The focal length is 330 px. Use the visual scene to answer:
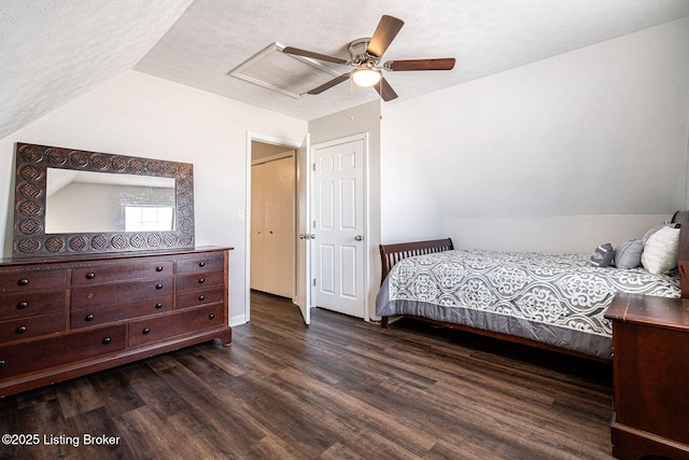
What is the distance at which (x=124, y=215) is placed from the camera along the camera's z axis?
275 centimetres

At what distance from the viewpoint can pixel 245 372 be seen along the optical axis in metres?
2.37

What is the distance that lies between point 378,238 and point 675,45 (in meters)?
2.69

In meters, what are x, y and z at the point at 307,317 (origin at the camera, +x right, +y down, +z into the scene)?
(-0.39, 0.91, 3.40)

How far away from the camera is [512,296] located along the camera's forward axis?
99.9 inches

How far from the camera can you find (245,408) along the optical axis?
1903mm

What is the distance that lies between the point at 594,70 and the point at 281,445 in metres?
3.41

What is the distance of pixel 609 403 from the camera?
6.45ft

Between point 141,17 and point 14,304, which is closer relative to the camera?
point 141,17

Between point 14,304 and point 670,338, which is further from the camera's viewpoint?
point 14,304

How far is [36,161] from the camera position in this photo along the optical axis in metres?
2.35

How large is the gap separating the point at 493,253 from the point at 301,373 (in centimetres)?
277

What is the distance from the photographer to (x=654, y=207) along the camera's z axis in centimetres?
330

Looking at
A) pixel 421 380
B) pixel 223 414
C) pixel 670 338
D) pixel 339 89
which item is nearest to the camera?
pixel 670 338

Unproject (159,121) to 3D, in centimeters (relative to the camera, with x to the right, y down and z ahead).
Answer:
(-169, -100, 299)

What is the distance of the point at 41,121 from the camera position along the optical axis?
240 centimetres

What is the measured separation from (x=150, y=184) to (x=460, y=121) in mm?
3105

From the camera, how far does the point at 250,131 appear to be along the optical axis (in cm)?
364

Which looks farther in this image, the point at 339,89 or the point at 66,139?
the point at 339,89

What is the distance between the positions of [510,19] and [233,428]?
2.96 metres

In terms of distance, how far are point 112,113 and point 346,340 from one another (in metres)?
2.80

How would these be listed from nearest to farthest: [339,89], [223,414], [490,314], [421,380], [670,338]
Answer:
[670,338], [223,414], [421,380], [490,314], [339,89]

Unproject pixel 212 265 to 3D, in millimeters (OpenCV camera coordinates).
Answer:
(-1156, 311, 2861)
